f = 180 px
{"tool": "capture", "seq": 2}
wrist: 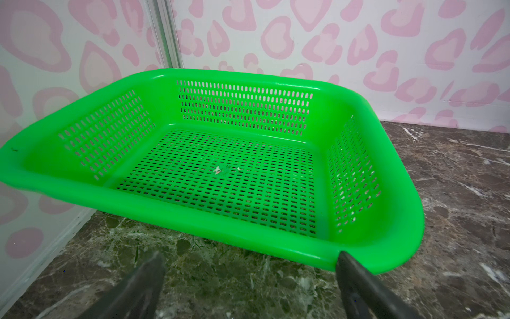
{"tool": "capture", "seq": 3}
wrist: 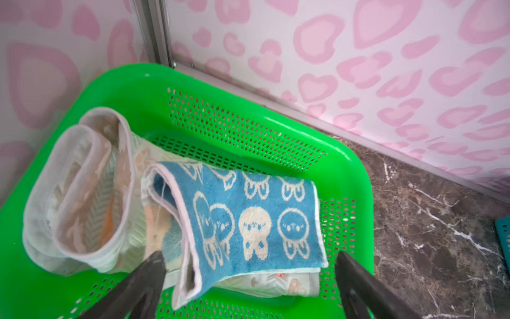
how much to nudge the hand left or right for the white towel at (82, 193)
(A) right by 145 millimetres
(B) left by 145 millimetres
B
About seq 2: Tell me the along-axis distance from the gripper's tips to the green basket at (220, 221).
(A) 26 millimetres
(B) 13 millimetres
A
